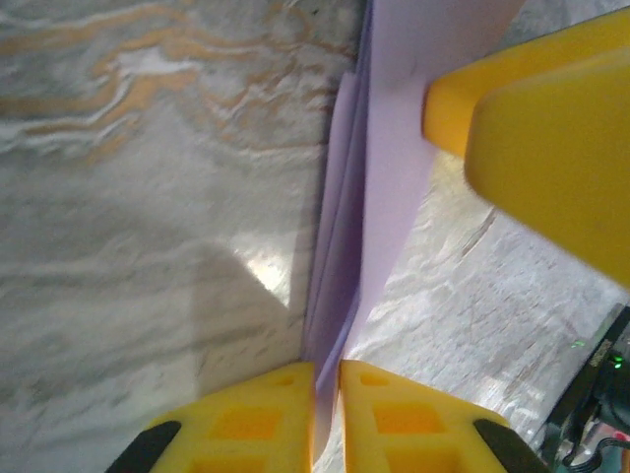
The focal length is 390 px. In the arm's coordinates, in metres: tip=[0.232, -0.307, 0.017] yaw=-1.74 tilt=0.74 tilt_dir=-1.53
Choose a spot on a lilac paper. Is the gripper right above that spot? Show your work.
Lilac paper: pixel (389, 148)
Where the gripper would land: (321, 379)
Gap right in the image ~ 0.021 m
Gap up in the image ~ 0.053 m
Image right, in the arm's axes = (cos(yaw), sin(yaw)) = (cos(-1.74), sin(-1.74)) = (-0.168, -0.986)
Image up, in the arm's axes = (-sin(yaw), cos(yaw)) = (0.986, -0.168)
Move = gap right * image right + gap up * image up = 0.021 * (-0.168, -0.986) + 0.053 * (0.986, -0.168) = (0.049, -0.030) m
Goal = tip + move = (0.232, -0.307) + (0.049, -0.030) = (0.281, -0.337) m
Length of the move = sqrt(0.049**2 + (-0.030)**2) = 0.057 m
Lined up (within 0.02 m)? 0.057 >= 0.02, so no
